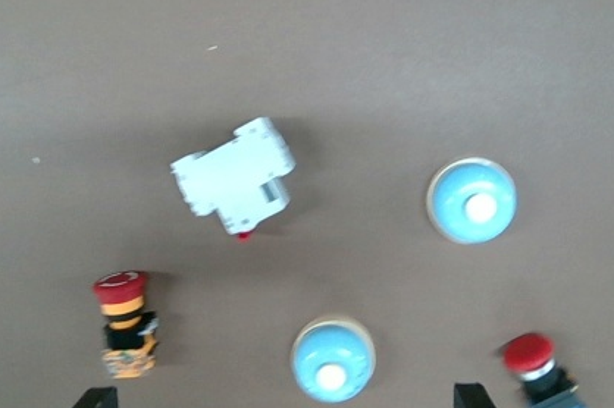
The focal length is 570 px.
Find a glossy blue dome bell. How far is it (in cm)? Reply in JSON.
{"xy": [472, 194], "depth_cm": 39.7}
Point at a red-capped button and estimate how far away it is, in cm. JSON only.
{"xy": [528, 351], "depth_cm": 42.3}
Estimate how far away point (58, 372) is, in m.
0.469
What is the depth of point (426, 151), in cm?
42.9
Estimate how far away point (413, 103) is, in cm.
42.5
